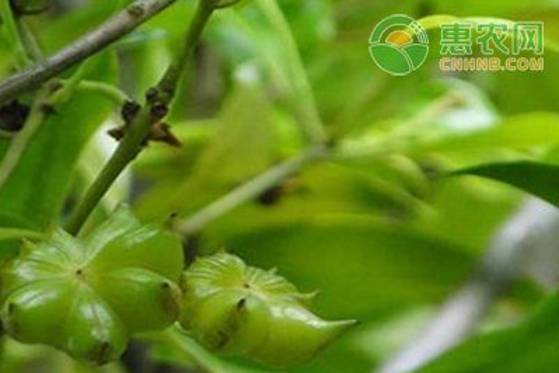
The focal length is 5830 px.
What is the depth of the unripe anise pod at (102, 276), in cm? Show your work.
Edges: (0, 276), (182, 276)
True size ≈ 2.8 cm
Size in the image = 182 - 0 = 182 px
Depth = focal length · true size / size in the image = 5830 · 2.8 / 182 = 89.7 cm
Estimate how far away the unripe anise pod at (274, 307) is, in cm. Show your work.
Edges: (184, 270), (347, 329)
True size ≈ 2.7 cm
Size in the image = √((347 - 184)² + (329 - 270)²) = 173 px
Depth = focal length · true size / size in the image = 5830 · 2.7 / 173 = 91.0 cm
